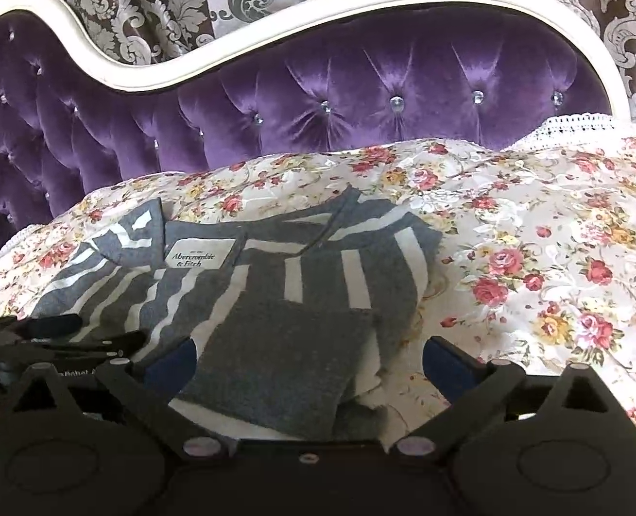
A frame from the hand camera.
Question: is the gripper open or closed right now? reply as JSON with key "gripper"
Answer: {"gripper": "open"}

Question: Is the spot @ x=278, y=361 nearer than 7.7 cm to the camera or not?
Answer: nope

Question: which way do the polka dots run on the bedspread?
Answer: The bedspread has no polka dots; it has a floral print.

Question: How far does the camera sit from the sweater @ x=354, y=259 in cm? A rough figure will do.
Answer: 25

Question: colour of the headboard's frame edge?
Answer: white or cream

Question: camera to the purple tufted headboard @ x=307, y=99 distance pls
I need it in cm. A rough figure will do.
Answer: 41

